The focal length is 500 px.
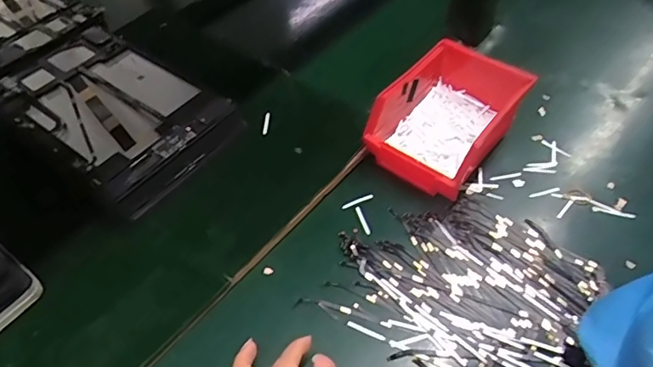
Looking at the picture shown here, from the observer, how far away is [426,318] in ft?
1.333

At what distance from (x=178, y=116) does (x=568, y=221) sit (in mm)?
386

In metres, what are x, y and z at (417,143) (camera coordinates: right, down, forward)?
(0.091, -0.041, 0.507)

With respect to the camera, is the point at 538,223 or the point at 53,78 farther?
the point at 53,78

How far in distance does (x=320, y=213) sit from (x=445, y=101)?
18.8 cm

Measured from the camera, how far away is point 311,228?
0.459 meters

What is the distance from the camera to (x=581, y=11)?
0.646m

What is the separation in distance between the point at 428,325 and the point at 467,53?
27.6cm

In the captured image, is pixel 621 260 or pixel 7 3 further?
pixel 7 3

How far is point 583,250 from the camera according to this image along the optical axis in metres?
0.442

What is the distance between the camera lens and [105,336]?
0.414m

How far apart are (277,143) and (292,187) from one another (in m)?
0.059

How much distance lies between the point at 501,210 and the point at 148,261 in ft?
1.074

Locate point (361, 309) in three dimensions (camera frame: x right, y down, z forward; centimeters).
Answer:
(2.9, 10.4, 41.5)

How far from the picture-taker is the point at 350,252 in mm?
445

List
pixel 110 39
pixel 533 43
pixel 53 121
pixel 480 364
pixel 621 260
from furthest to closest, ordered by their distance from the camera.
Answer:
pixel 533 43 > pixel 110 39 > pixel 53 121 > pixel 621 260 > pixel 480 364

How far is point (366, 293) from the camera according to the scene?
0.423 meters

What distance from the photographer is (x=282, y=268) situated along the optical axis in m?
0.437

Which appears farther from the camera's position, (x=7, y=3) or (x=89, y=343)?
(x=7, y=3)

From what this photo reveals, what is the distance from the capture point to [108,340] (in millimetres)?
412

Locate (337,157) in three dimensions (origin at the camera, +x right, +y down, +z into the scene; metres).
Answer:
(0.012, -0.027, 0.528)

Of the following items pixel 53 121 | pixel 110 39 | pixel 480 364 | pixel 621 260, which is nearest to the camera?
pixel 480 364

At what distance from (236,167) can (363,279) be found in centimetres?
17.5
